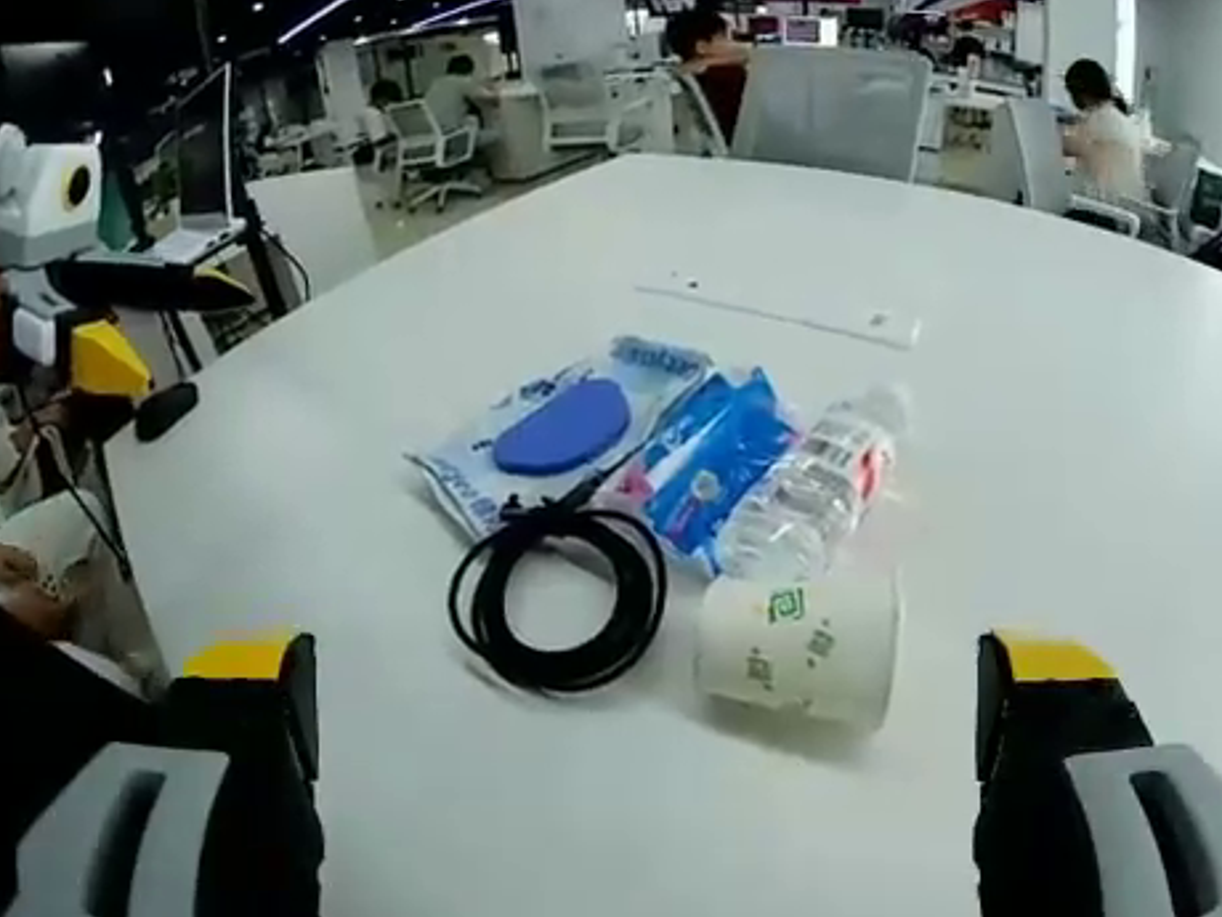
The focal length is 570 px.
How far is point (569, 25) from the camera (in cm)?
444.4
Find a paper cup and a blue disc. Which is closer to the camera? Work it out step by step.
Paper cup: at (790, 647), depth ≈ 21.4 cm
Blue disc: at (553, 439), depth ≈ 40.8 cm
Comparison: 21.4 < 40.8
Closer to the camera: paper cup
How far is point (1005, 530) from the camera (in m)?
0.30
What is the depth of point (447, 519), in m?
0.36
